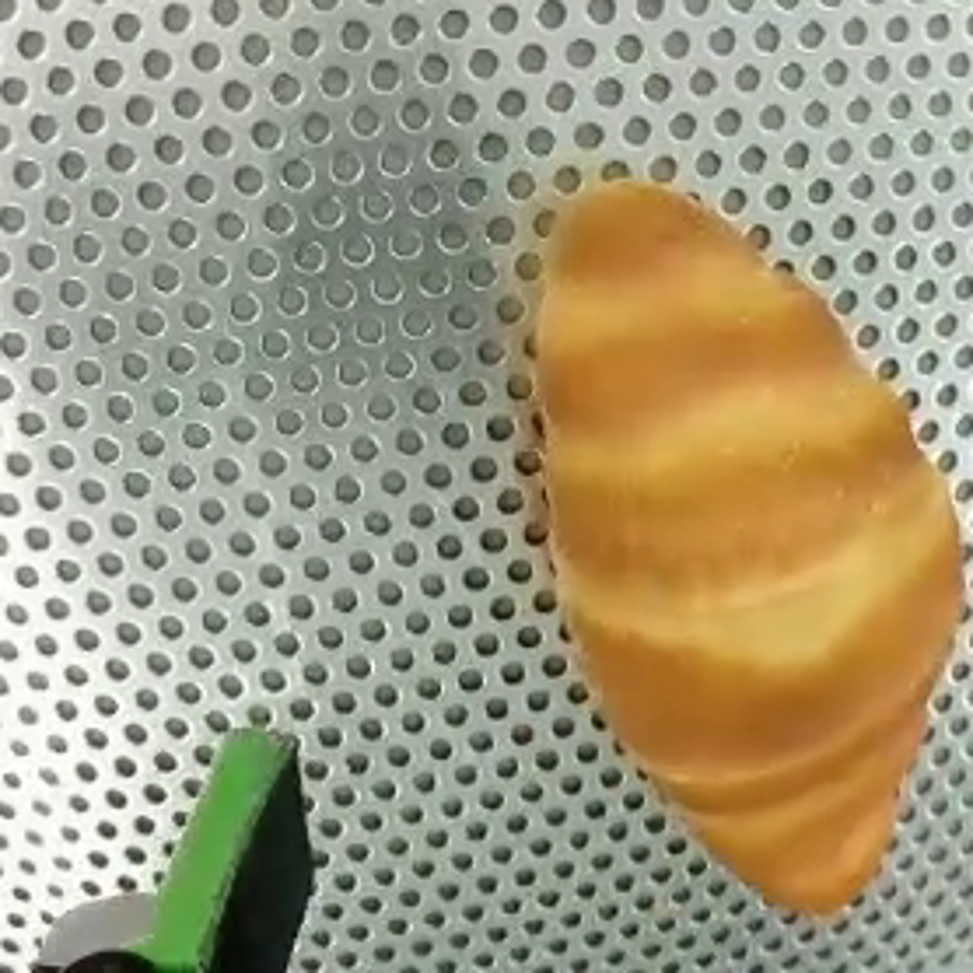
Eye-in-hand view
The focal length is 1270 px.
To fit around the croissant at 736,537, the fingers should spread 6.5 cm.
